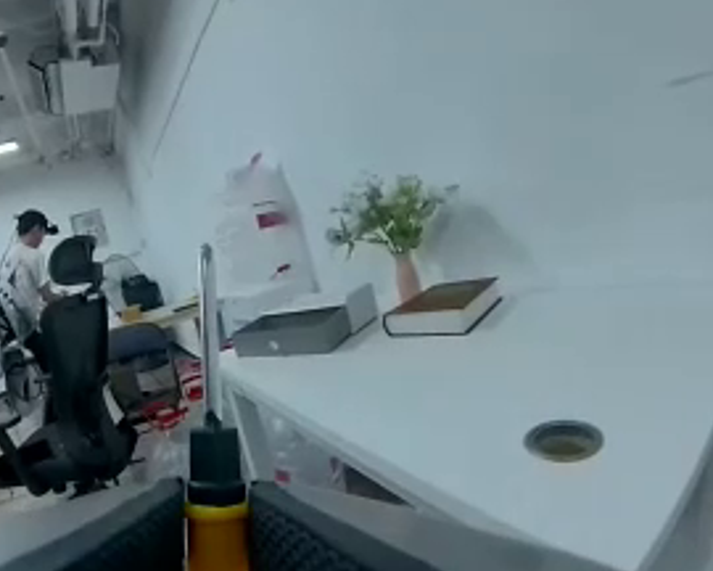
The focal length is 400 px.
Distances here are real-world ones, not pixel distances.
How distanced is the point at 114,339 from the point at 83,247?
90.3cm

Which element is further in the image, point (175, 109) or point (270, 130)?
point (175, 109)

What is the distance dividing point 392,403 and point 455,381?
8.9cm

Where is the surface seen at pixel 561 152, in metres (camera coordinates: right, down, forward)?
(0.398, -0.247, 0.766)

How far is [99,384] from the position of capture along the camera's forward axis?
4.187 ft

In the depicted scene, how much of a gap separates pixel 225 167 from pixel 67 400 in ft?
4.752

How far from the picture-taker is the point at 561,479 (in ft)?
0.980

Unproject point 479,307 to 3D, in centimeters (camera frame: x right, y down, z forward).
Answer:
(22.8, 4.0, 77.5)

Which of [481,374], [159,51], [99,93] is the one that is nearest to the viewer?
[481,374]

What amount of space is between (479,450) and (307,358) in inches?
18.08

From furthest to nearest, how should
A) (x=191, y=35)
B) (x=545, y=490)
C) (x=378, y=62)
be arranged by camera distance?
(x=191, y=35)
(x=378, y=62)
(x=545, y=490)

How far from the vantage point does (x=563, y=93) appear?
2.362 feet

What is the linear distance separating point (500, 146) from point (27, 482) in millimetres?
1739

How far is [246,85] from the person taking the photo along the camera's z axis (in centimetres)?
159.3

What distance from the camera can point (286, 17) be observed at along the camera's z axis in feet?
4.050

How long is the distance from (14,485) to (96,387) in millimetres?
503

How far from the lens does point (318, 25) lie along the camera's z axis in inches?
44.95

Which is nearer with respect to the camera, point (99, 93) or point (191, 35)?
point (191, 35)

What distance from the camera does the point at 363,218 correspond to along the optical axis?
3.136ft

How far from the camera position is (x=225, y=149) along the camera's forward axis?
6.483 feet

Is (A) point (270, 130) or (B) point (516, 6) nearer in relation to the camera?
(B) point (516, 6)

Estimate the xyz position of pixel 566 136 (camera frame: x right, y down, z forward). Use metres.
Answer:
(0.403, -0.271, 0.747)

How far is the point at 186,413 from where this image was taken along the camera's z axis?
1.313m
